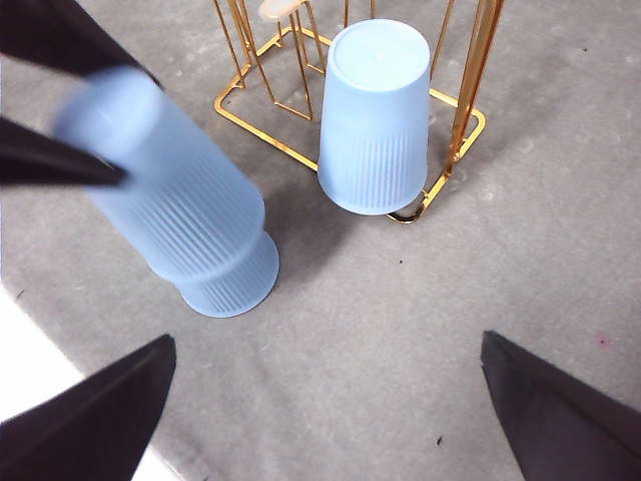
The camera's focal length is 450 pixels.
Robot, is the blue cup at pixel <373, 157> under 10 inches from your finger tips?
[A] Yes
[B] No
[A]
how far should the hand go to the side and up or down to be in front of the gold rack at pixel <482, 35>
[A] right: 3 inches; up: 3 inches
[B] left: 3 inches; up: 3 inches
[C] left: 3 inches; down: 3 inches
[D] right: 3 inches; down: 3 inches
[A]
Is the gold rack beyond where the jaws end up after a 20 inches advance along their pointing direction?
[A] No
[B] Yes
[A]
